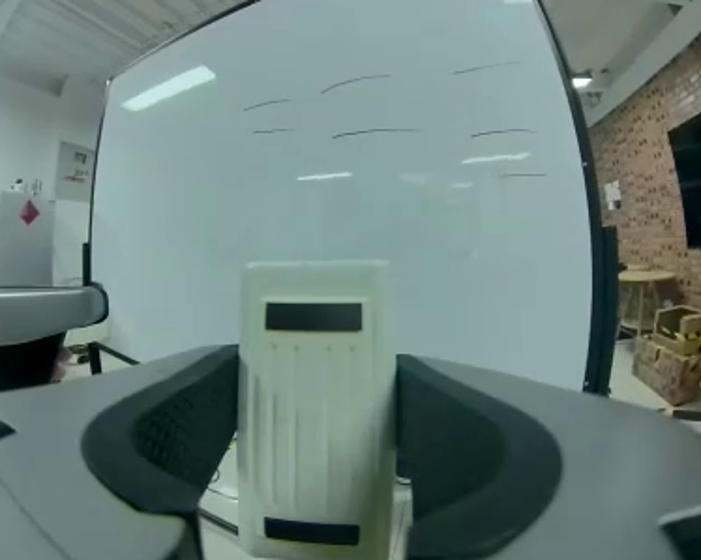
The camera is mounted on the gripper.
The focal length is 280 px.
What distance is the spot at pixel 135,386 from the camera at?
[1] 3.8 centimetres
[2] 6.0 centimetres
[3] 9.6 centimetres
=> [2]
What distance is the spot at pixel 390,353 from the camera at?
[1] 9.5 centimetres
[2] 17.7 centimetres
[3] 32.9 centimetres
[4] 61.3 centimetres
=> [1]
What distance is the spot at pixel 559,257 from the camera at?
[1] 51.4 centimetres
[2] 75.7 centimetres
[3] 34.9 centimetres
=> [3]
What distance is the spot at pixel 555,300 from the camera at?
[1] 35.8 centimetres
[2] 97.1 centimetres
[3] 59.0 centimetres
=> [1]
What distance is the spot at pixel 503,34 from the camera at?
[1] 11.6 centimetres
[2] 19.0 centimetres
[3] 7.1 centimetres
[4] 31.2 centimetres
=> [4]
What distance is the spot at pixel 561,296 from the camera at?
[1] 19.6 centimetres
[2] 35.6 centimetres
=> [2]
